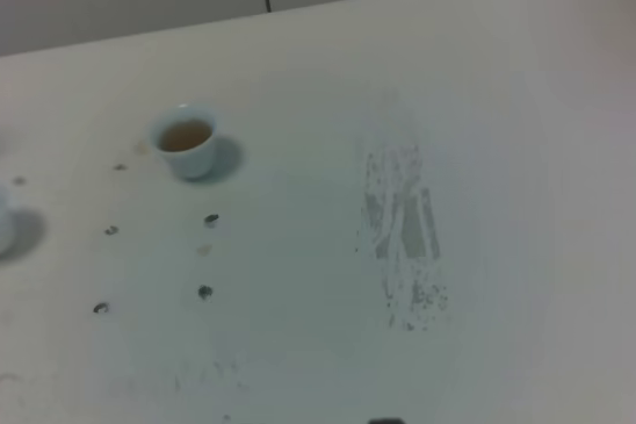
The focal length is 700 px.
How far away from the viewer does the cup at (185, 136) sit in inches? 21.2 inches
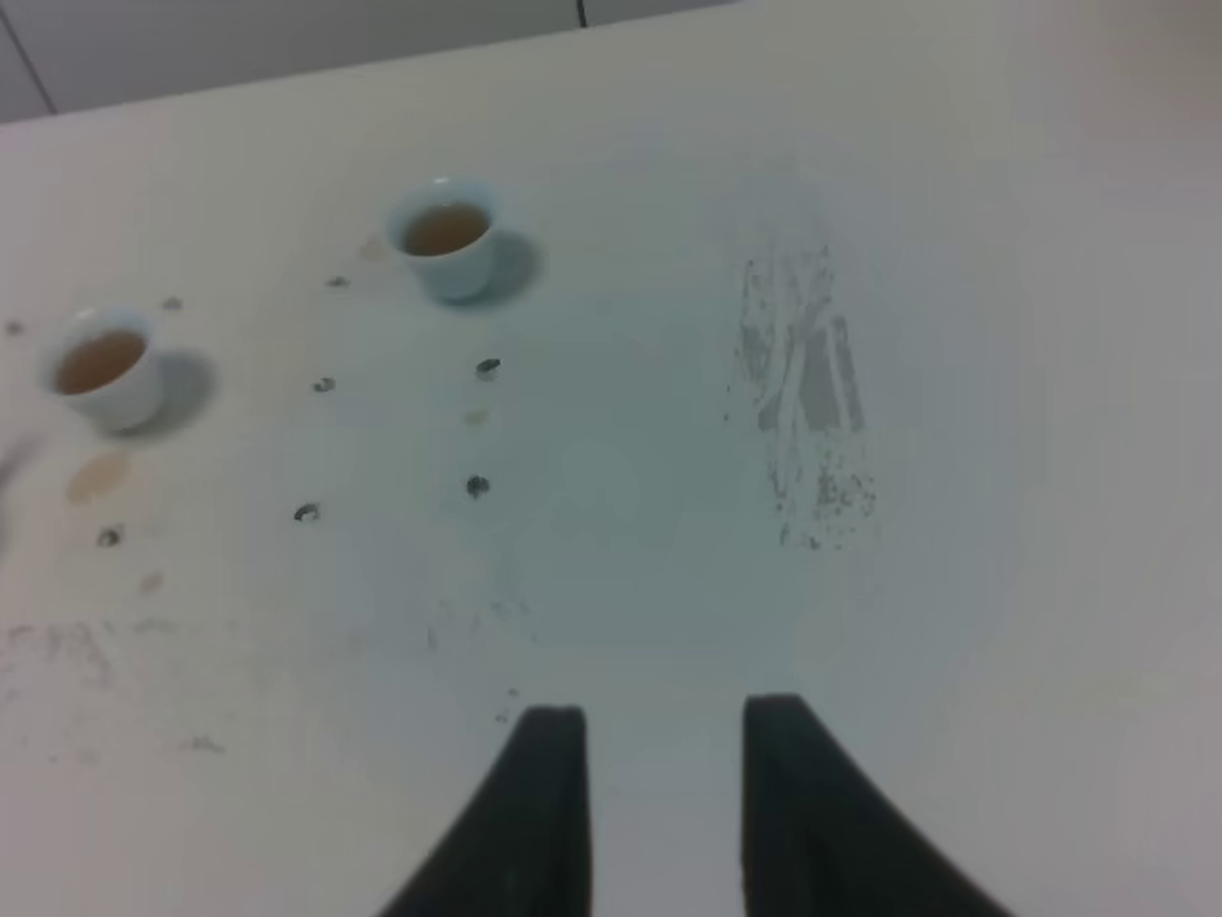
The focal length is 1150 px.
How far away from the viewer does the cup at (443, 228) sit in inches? 21.2 inches
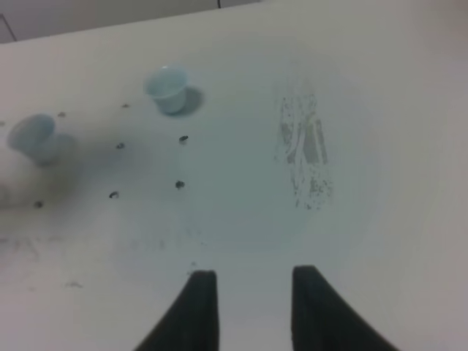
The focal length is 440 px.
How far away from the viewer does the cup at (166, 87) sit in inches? 21.2 inches
